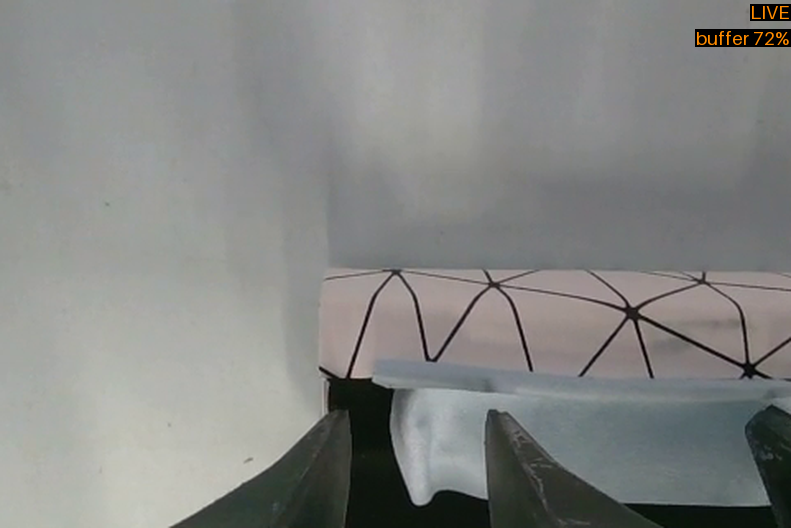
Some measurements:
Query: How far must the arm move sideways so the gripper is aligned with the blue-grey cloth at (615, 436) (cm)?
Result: right: 5.9 centimetres
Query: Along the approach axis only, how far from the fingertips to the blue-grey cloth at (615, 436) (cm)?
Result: 1.6 centimetres
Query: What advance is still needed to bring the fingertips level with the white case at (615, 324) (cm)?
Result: 2.4 centimetres
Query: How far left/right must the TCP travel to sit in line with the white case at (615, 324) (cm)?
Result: right: 5.1 centimetres
